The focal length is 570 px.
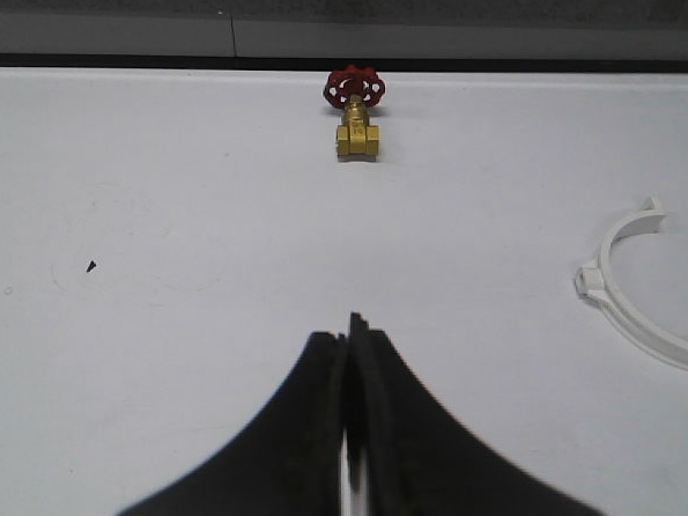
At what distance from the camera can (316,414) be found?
0.09 metres

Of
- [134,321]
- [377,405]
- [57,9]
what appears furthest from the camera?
[57,9]

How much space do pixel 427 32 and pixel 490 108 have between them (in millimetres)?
91

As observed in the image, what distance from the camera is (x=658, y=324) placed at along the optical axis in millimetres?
377

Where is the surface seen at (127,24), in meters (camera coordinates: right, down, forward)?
(-0.189, -0.204, 0.494)

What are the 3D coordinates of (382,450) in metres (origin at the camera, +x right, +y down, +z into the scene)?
(0.005, 0.025, 0.075)

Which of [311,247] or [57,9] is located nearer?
[311,247]

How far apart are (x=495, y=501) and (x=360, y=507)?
1.22 inches

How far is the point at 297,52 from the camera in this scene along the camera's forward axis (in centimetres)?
53.0

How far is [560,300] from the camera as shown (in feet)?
1.27

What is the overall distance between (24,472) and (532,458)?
0.897 feet

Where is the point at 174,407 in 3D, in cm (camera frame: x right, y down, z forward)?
(-9.7, 8.6, 33.0)

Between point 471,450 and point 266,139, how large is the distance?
16.75 inches

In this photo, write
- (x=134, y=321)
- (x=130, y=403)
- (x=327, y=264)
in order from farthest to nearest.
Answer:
1. (x=327, y=264)
2. (x=134, y=321)
3. (x=130, y=403)

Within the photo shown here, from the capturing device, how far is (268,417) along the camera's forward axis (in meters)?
0.08

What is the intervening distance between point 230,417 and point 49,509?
0.324 ft

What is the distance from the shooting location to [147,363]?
34.6cm

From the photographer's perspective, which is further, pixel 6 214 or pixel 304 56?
pixel 304 56

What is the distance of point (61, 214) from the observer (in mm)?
413

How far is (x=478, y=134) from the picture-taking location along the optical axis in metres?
0.49

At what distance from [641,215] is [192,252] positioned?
323 millimetres

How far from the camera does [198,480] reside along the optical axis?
0.07 metres

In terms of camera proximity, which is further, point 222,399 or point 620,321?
point 620,321
